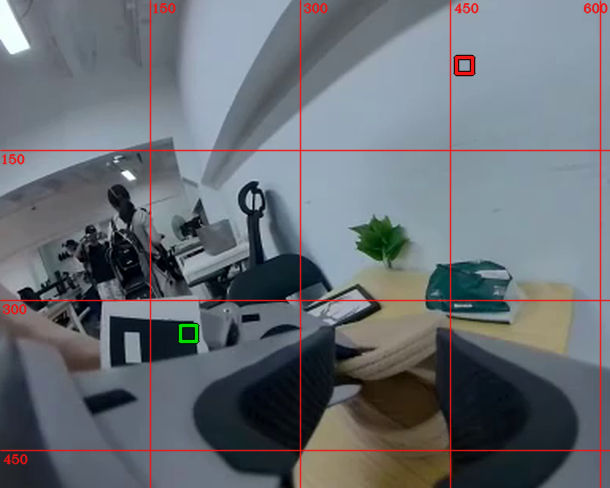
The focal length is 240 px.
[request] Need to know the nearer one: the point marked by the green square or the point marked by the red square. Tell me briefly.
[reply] Closer: the point marked by the green square
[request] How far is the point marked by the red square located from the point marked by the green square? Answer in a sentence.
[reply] It's about 56.3 cm.
